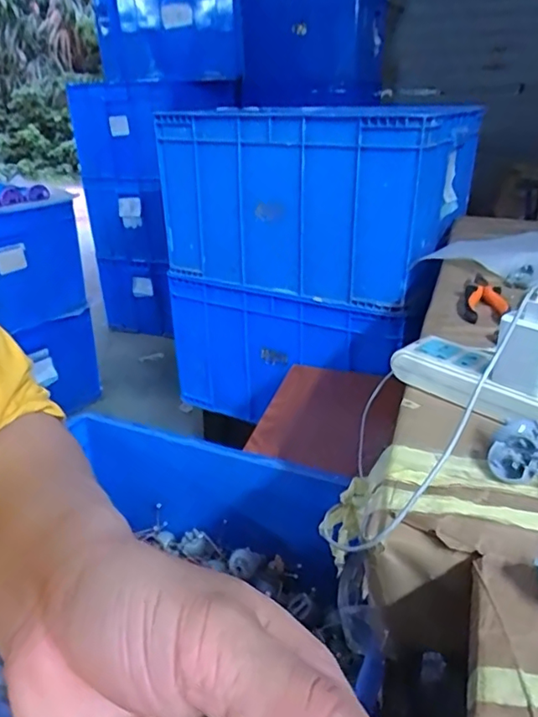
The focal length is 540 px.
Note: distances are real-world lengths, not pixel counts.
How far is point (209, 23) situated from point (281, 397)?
5.226 feet

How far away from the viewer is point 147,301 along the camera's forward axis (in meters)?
2.30

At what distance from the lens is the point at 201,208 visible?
44.55 inches

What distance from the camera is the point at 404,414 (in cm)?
49.7

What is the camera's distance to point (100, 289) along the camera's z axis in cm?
242.6

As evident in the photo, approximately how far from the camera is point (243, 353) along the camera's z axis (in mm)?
1215

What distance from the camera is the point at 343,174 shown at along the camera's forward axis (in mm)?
959

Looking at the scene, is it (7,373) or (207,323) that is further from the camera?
(207,323)

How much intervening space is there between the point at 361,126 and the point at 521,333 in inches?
22.85

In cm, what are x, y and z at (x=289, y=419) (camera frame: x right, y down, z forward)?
(3.6, 10.6, 94.3)

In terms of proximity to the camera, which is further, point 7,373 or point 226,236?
point 226,236

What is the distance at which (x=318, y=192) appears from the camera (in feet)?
3.36

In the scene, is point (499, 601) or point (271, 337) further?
point (271, 337)

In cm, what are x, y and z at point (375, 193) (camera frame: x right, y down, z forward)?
(18.2, -28.3, 92.7)

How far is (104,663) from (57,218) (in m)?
1.66

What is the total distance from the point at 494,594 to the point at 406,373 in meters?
0.25

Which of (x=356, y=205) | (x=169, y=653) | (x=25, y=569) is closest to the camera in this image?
(x=169, y=653)

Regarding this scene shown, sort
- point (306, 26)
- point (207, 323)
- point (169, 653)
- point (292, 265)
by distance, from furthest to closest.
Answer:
point (306, 26) → point (207, 323) → point (292, 265) → point (169, 653)

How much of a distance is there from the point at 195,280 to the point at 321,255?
30.5cm

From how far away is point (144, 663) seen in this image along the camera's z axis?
0.12 m

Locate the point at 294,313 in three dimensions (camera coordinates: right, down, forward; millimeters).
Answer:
(52, -91, 1107)

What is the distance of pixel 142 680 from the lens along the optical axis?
122 mm

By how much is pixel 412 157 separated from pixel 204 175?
1.392ft
